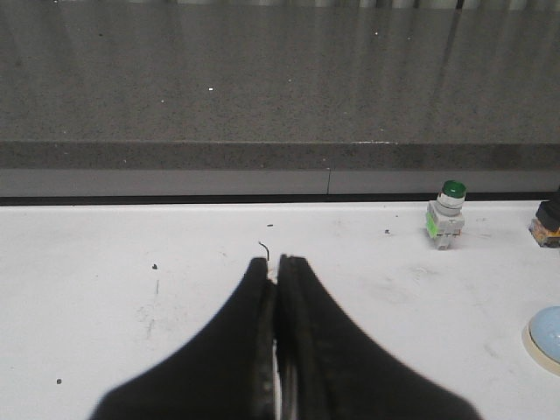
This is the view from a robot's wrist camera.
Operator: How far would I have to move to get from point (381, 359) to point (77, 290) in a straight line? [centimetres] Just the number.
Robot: 44.7
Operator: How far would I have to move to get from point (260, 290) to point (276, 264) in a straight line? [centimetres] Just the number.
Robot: 39.0
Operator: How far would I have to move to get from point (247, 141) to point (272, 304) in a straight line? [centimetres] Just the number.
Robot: 42.1
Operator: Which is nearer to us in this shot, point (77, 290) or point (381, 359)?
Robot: point (381, 359)
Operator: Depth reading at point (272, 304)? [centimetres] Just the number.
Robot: 10.6
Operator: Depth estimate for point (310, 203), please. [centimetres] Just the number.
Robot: 57.5
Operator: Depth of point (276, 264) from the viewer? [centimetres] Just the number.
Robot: 48.6
